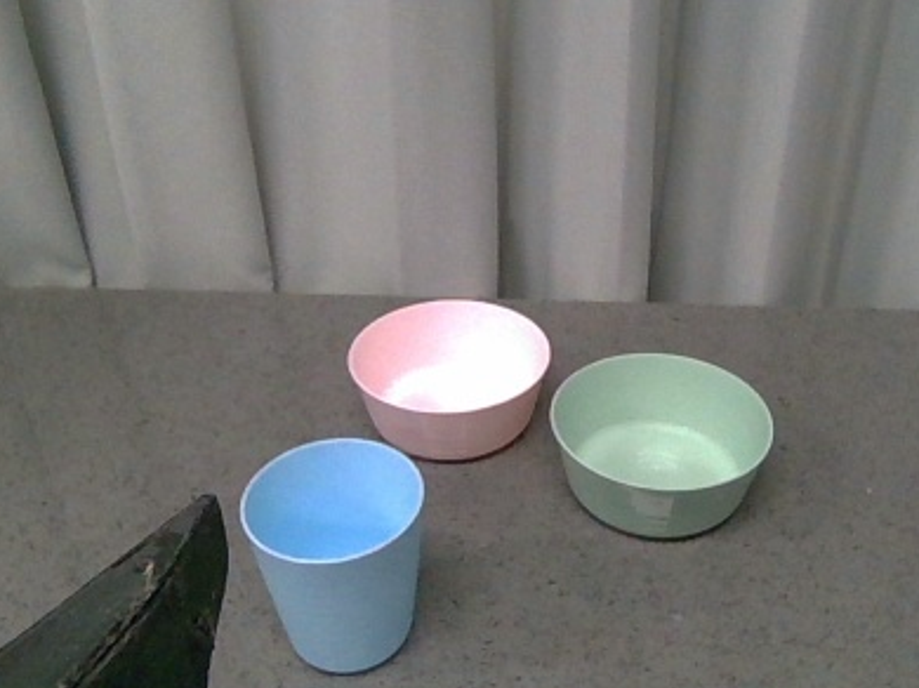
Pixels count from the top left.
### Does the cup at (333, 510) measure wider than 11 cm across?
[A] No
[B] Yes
[A]

